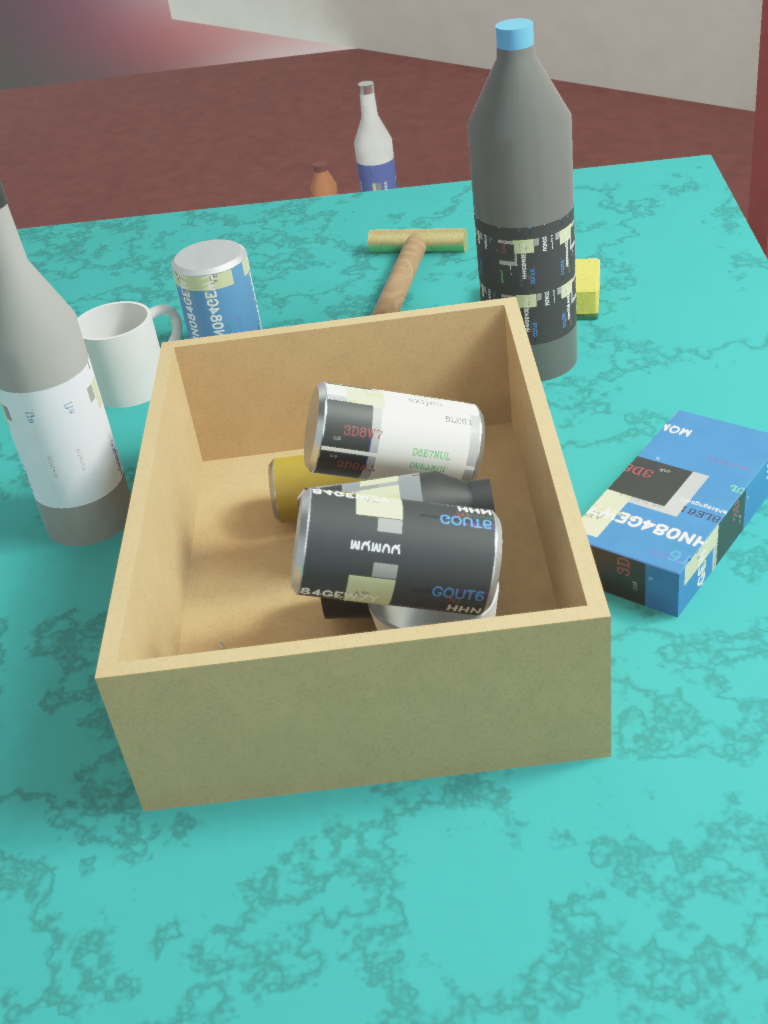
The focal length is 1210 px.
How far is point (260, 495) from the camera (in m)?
1.033
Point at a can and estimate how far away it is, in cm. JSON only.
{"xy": [390, 434], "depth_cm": 85.4}
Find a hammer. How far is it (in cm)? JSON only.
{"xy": [410, 257], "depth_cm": 131.7}
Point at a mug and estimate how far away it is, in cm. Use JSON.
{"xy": [125, 353], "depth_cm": 115.0}
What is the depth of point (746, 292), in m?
1.218
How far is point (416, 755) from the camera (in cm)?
75.7
